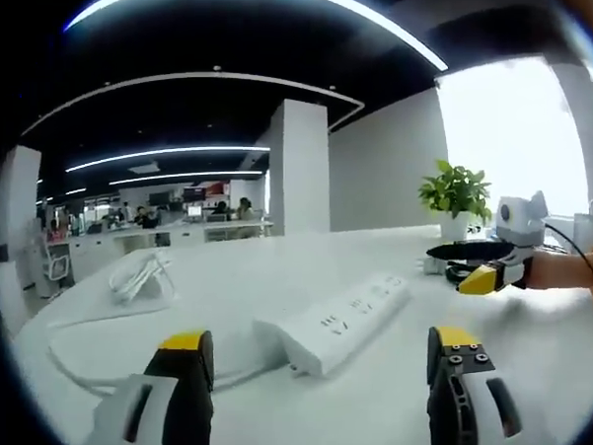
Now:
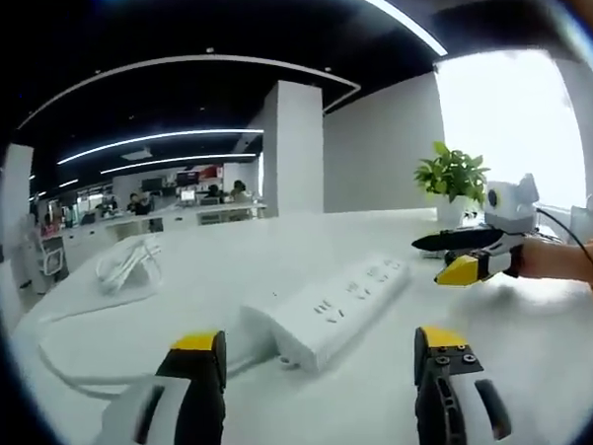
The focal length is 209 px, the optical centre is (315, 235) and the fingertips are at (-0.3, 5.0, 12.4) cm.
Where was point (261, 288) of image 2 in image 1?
[271, 305]
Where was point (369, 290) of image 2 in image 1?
[371, 305]
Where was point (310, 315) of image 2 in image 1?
[317, 327]
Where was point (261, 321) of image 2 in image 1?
[271, 332]
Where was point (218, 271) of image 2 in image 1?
[229, 287]
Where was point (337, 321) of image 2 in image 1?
[342, 332]
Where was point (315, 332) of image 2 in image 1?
[322, 342]
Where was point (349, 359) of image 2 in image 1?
[354, 367]
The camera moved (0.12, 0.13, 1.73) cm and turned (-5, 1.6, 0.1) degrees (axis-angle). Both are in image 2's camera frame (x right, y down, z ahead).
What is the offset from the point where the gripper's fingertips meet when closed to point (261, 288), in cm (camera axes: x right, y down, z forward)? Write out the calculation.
Match in image 1: (271, 305)
Lens distortion: small
Without the rotation = (271, 305) rotated by (5, -1.6, -0.1) degrees = (266, 286)
Parallax in x = 266 - 261 = 5 px, too small to triangulate
Depth ≈ 25.1 cm
Right of the camera ≈ -6.7 cm
Down from the camera ≈ 6.6 cm
Offset = (right, down, depth) - fingertips = (-6.7, 6.6, 25.1) - (-0.3, 5.0, 12.4) = (-6.4, 1.6, 12.7) cm
Would the fingertips close on that exact spot? no
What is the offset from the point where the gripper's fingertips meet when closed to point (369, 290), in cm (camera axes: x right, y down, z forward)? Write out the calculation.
Match in image 1: (371, 305)
Lens distortion: small
Without the rotation = (371, 305) rotated by (5, -1.6, -0.1) degrees = (364, 285)
Parallax in x = 364 - 369 = -5 px, too small to triangulate
Depth ≈ 20.6 cm
Right of the camera ≈ 5.6 cm
Down from the camera ≈ 5.6 cm
Offset = (right, down, depth) - fingertips = (5.6, 5.6, 20.6) - (-0.3, 5.0, 12.4) = (5.9, 0.6, 8.2) cm
Would the fingertips close on that exact spot? no
